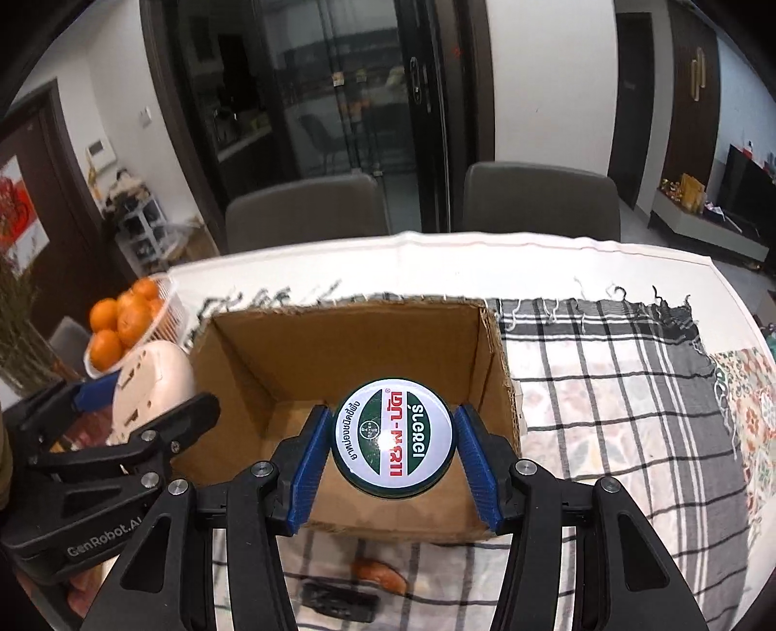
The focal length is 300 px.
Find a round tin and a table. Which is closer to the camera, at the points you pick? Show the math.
Round tin: at (393, 437), depth ≈ 10.5 cm
Table: at (437, 257), depth ≈ 48.0 cm
Depths: 10.5 < 48.0
Answer: round tin
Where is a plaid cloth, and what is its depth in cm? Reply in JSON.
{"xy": [606, 389], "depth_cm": 28.6}
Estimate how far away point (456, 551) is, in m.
0.209
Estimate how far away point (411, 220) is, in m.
1.542
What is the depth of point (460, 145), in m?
1.175
